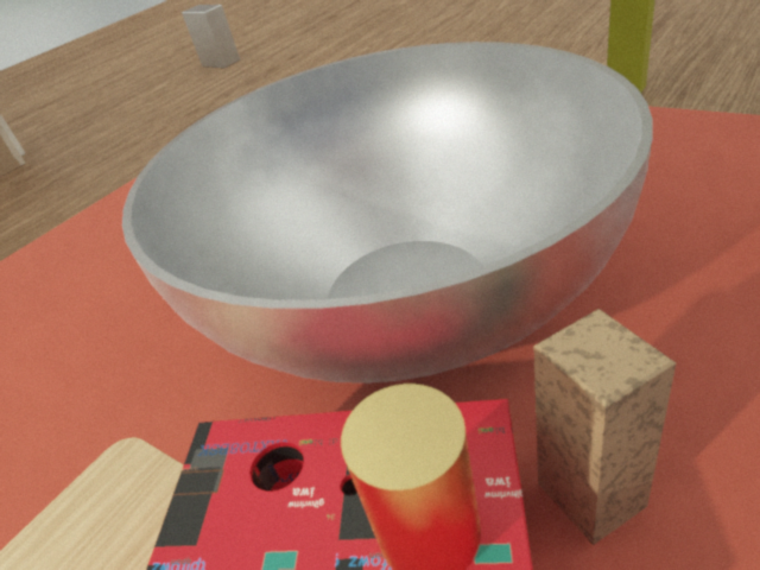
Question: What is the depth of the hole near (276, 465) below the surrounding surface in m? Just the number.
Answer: 0.017

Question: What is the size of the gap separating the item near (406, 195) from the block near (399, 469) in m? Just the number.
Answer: 0.011

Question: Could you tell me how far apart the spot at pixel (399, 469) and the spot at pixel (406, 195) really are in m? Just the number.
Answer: 0.233

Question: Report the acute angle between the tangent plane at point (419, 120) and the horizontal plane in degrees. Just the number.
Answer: 61

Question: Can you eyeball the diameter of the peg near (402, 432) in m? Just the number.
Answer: 0.026

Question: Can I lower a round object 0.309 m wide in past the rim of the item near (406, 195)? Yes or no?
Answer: no

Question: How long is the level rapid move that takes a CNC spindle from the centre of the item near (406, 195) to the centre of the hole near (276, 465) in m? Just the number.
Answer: 0.130

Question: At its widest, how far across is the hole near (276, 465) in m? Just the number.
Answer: 0.016

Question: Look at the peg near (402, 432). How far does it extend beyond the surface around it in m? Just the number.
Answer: 0.042

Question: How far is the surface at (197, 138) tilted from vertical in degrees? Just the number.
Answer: 2

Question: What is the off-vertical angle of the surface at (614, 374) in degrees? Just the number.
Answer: 90

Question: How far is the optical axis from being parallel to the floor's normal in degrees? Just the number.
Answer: 51

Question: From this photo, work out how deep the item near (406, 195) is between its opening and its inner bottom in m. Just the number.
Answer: 0.084

